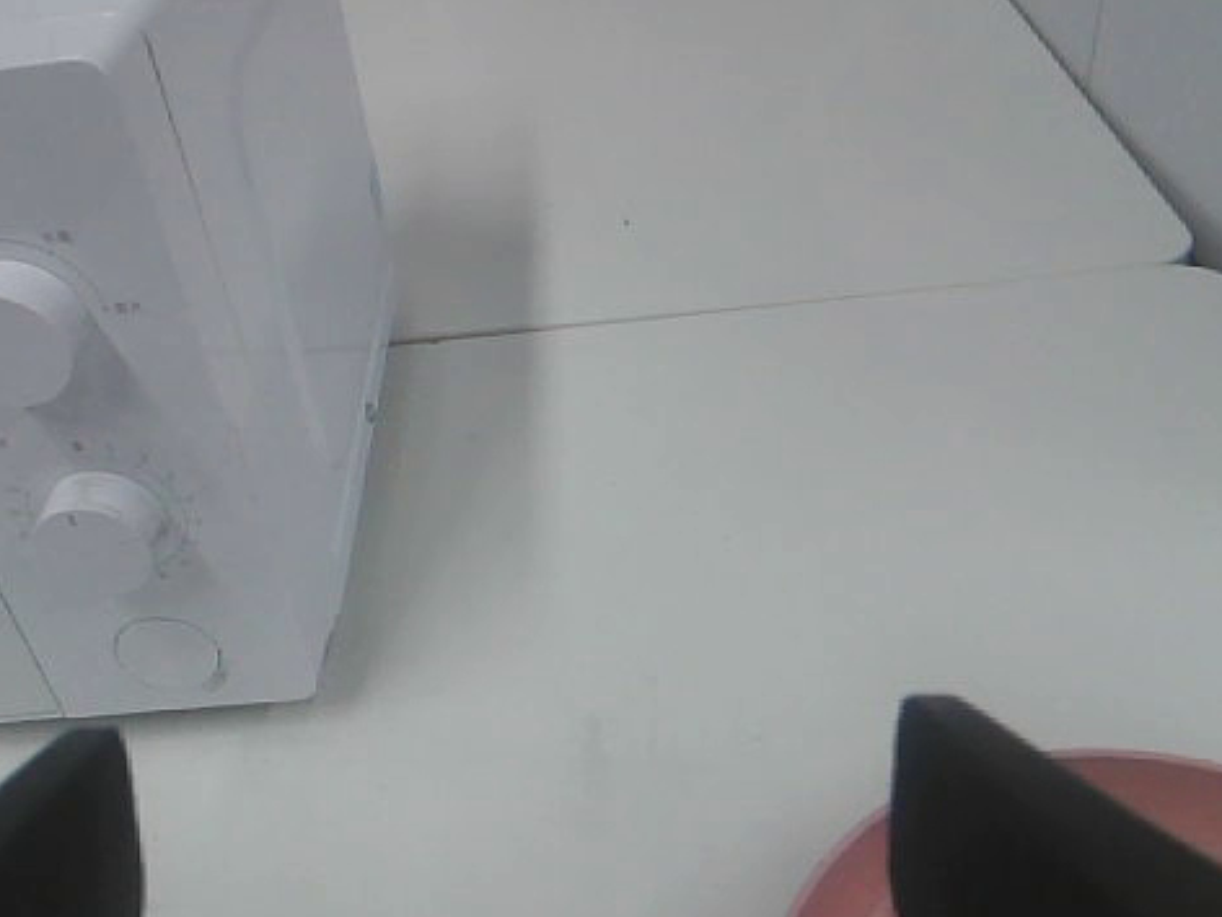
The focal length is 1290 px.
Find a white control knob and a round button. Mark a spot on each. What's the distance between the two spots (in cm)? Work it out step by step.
White control knob: at (11, 327), depth: about 34.4 cm
Round button: at (166, 654), depth: about 44.8 cm
Offset in the image plane: about 10.3 cm
Depth offset = 44.8 - 34.4 = 10.4 cm
Total distance = sqrt(offset in the image plane^2 + depth offset^2) = sqrt(10.3^2 + 10.4^2) = 14.6 cm
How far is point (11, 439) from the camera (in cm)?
38.6
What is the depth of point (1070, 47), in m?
0.751
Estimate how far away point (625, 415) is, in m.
0.581
